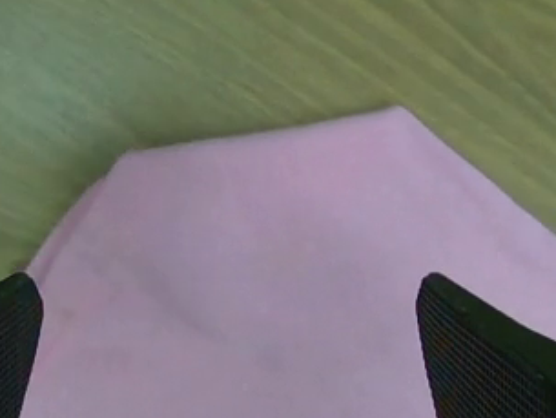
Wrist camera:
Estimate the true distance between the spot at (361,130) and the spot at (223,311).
~8.2 centimeters.

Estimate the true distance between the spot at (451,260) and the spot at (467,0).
~9.6 centimeters.

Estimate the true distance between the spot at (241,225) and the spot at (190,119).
~4.1 centimeters.

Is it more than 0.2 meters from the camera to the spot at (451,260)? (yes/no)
Yes.

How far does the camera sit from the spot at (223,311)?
~25.3 centimeters.

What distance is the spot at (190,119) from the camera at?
~24.6 centimeters.

